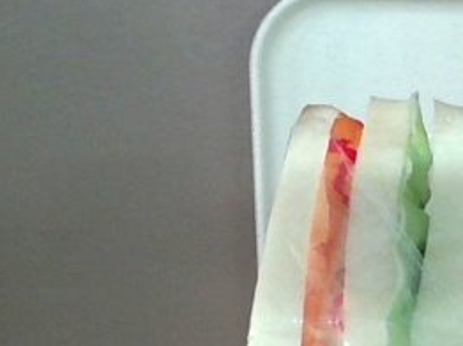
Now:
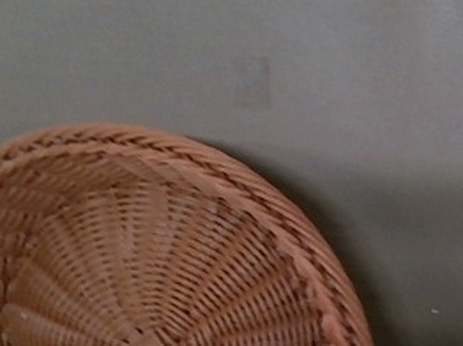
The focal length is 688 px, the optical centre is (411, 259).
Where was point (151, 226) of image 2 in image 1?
out of view
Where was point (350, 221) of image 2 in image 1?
out of view
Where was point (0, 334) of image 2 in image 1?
out of view
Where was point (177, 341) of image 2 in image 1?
out of view
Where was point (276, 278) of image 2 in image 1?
out of view
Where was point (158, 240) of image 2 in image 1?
out of view
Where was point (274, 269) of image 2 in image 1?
out of view
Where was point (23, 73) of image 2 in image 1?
out of view
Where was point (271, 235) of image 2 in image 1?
out of view
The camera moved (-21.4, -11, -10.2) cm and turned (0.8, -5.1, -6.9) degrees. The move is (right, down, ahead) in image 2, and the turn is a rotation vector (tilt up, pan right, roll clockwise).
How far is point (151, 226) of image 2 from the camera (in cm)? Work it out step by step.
In image 1: out of view, so can't triangulate
Estimated depth ≈ 42.3 cm
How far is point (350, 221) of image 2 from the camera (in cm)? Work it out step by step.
In image 1: out of view, so can't triangulate
Estimated depth ≈ 41.8 cm
